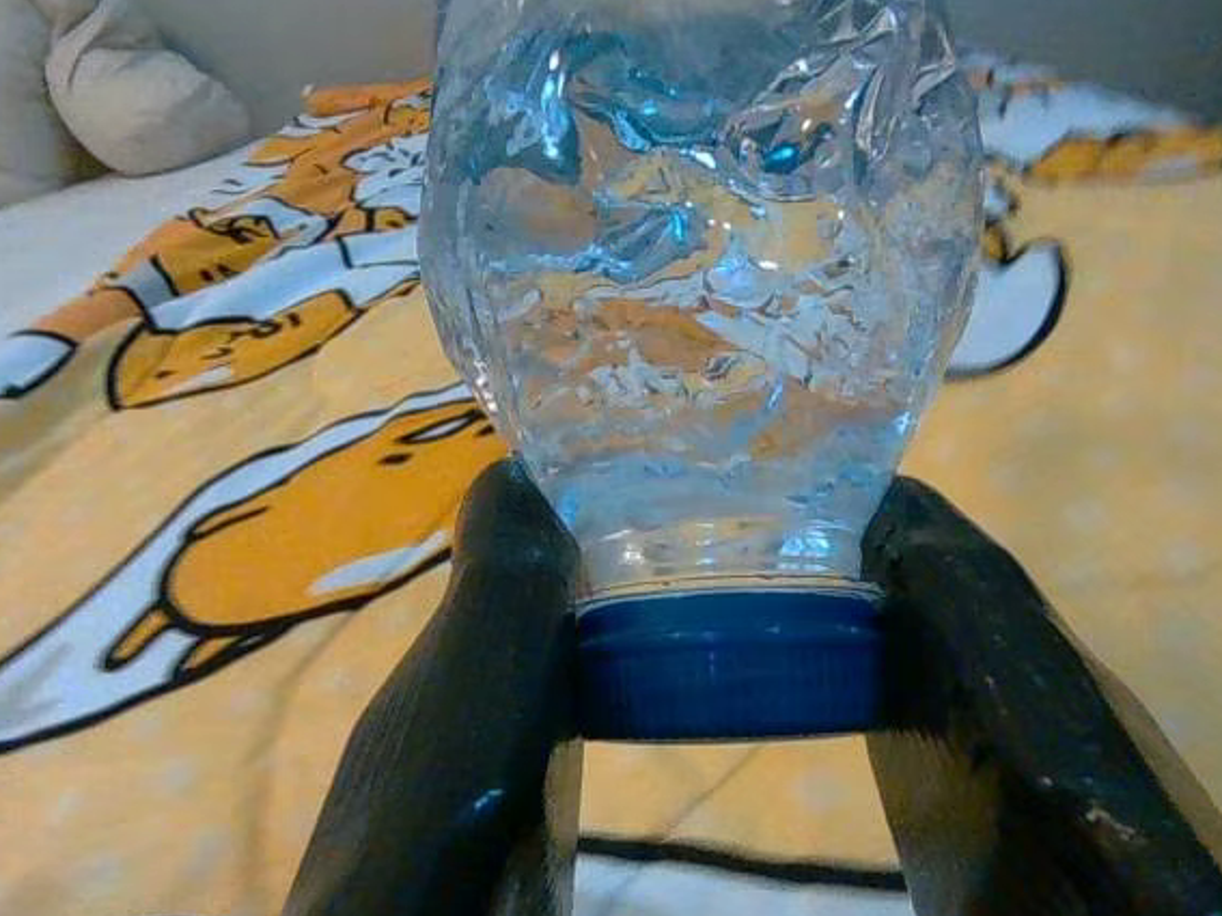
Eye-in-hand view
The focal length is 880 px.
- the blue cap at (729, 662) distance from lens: 7.0 cm
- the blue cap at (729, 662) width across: 1.2 cm
